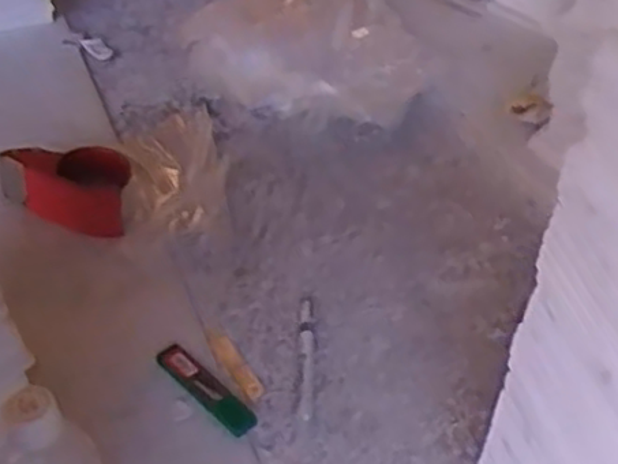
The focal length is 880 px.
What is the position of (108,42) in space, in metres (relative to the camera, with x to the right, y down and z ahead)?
(-0.284, -0.268, 1.250)

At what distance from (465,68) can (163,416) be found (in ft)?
2.263

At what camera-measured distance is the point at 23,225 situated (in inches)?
36.53

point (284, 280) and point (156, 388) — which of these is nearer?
point (156, 388)

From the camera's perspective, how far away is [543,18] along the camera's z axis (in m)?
1.354

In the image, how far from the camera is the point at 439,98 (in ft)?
3.857

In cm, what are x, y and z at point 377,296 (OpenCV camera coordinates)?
(7.0, 6.6, 89.2)

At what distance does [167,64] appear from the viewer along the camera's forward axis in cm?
123.7

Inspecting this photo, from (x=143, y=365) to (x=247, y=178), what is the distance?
0.311 m

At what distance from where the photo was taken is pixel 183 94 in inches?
45.38

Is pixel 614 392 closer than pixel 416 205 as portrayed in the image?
Yes

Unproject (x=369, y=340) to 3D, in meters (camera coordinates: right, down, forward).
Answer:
(0.058, 0.105, 0.843)

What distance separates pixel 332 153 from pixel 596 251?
1.972 ft

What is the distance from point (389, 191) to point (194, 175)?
22.9 centimetres

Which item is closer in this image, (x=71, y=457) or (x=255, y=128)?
(x=71, y=457)

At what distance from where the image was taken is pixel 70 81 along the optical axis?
1231mm

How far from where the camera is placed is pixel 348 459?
74.5cm

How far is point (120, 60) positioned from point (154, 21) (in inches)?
5.38

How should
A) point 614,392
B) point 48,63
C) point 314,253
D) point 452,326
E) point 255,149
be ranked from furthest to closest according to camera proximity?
point 48,63 > point 255,149 > point 314,253 > point 452,326 > point 614,392

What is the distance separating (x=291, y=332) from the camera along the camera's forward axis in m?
0.846

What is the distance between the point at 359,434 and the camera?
2.511 feet

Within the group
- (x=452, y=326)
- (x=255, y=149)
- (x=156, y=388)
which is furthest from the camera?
(x=255, y=149)

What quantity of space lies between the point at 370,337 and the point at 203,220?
0.235 meters
